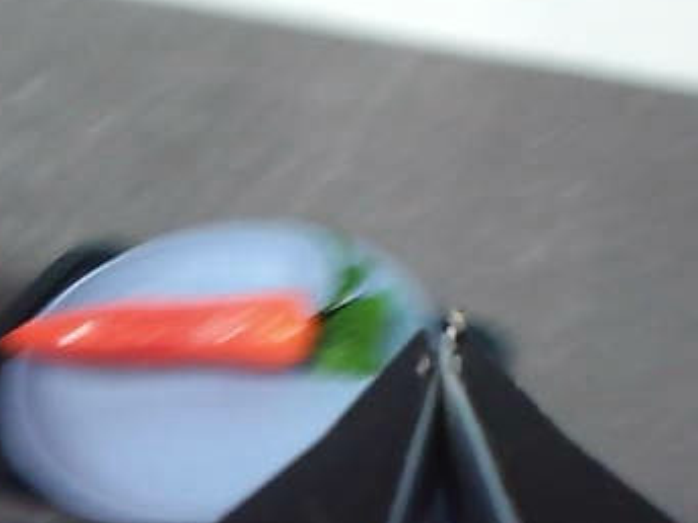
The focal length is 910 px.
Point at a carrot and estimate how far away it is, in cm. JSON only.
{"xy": [171, 333], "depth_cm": 43.4}
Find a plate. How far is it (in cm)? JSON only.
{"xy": [143, 446], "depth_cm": 42.3}
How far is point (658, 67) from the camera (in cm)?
79.9
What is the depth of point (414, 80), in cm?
76.7
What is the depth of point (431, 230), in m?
0.59
